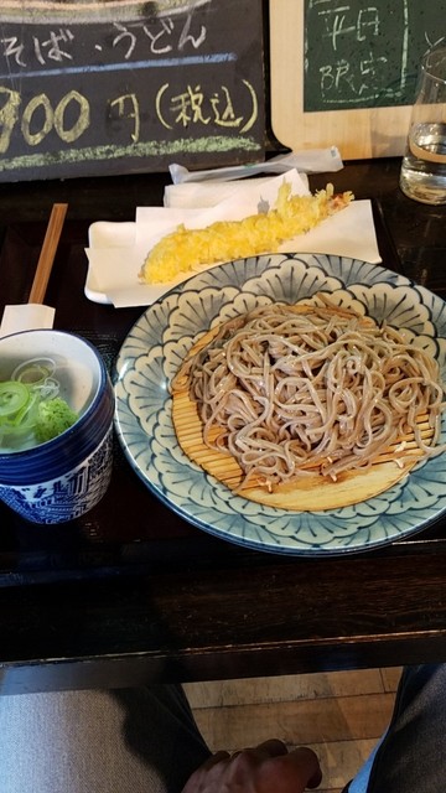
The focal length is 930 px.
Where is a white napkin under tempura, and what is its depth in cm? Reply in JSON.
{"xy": [219, 205], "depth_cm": 72.4}
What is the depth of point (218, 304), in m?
0.65
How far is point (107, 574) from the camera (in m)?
0.54
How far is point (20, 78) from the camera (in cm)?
71.0
